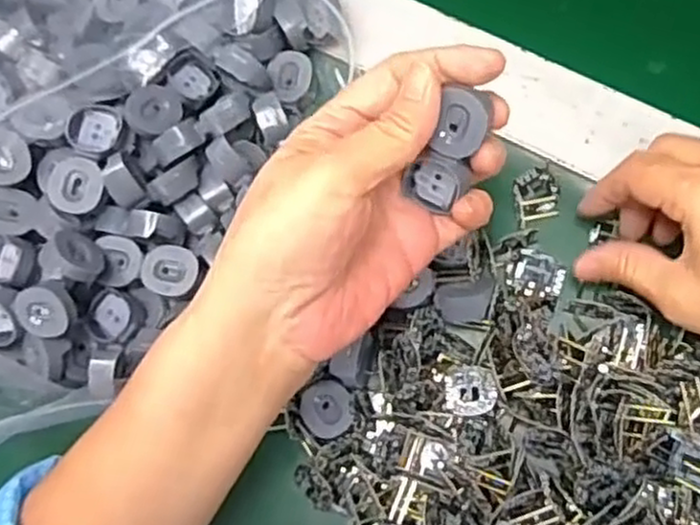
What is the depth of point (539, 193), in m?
0.384
